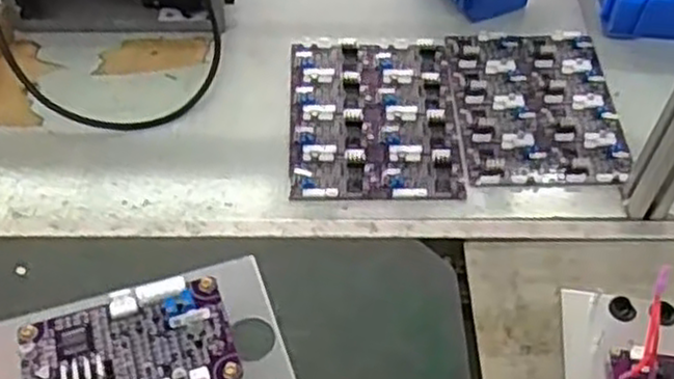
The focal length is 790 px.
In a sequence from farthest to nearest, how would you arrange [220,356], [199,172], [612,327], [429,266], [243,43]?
[243,43] → [199,172] → [429,266] → [612,327] → [220,356]

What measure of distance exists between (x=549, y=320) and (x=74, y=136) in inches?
21.43

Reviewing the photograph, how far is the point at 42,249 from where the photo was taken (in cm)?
77.3

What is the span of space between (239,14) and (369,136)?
247 mm

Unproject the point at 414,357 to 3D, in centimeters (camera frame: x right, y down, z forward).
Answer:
(7.2, 15.4, 71.6)

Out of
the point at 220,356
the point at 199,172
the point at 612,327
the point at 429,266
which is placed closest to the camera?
the point at 220,356

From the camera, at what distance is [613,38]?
997mm

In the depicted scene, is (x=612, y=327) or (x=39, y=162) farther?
(x=39, y=162)

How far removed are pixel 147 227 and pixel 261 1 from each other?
0.357m

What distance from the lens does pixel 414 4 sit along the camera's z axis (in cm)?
103.6

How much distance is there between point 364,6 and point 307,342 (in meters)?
0.483

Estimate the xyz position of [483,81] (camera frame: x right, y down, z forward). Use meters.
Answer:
(0.174, -0.129, 0.930)

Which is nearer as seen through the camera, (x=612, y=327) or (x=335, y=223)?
(x=612, y=327)

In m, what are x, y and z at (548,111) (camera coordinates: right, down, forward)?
(0.246, -0.090, 0.902)

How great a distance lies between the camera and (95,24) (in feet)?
3.207

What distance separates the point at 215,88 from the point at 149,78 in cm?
7.8

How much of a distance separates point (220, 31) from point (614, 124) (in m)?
0.474

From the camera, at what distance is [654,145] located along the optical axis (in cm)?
76.0

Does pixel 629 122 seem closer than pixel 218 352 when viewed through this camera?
No

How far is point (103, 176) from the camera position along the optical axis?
0.838 m

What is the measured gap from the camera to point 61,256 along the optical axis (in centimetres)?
76.6

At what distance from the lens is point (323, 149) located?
85.6 cm

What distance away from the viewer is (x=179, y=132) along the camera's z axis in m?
0.883
